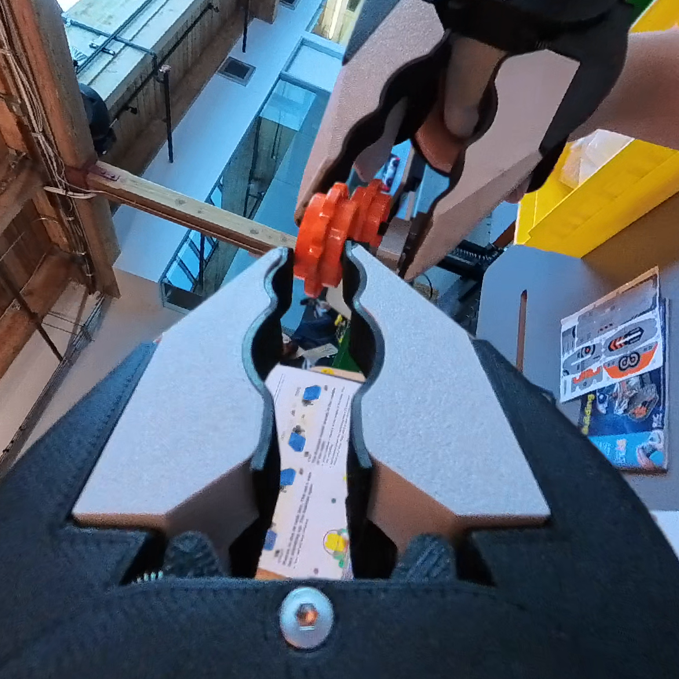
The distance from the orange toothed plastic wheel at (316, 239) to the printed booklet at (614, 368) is 54.6 cm.
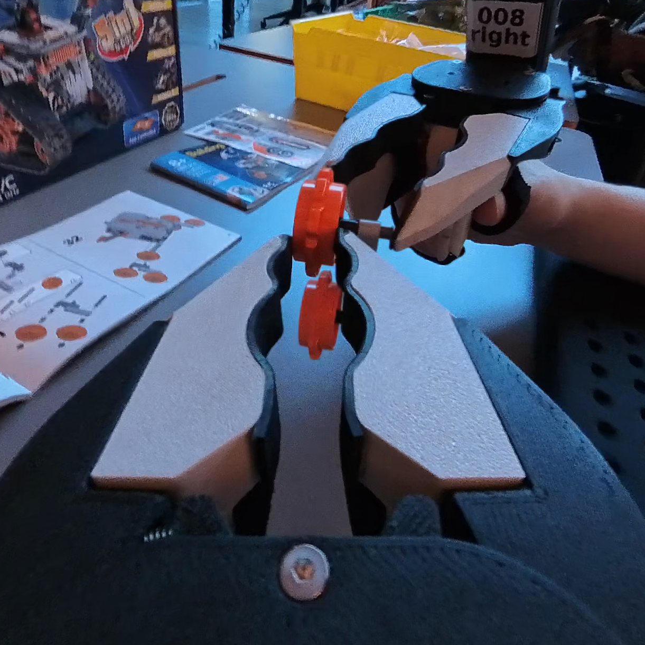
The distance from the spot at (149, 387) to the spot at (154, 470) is 1.8 cm.
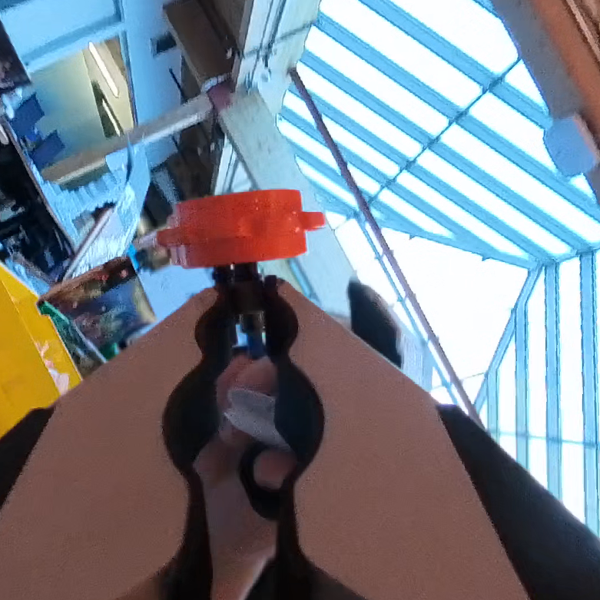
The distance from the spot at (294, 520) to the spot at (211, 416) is 3.6 cm.
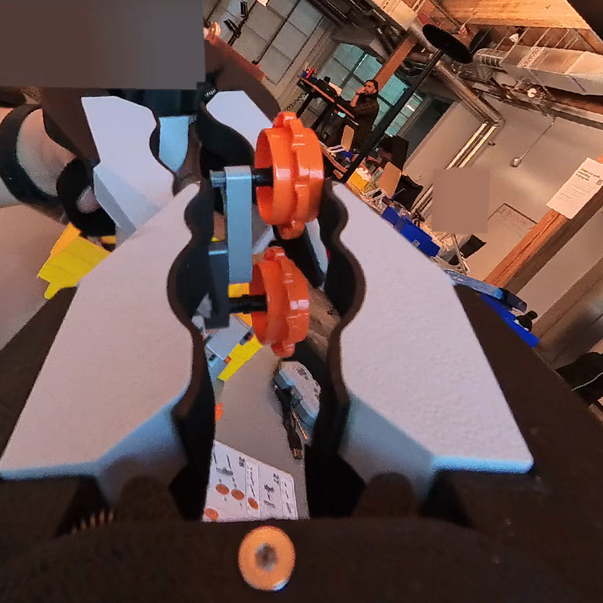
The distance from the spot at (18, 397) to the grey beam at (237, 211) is 8.5 cm.
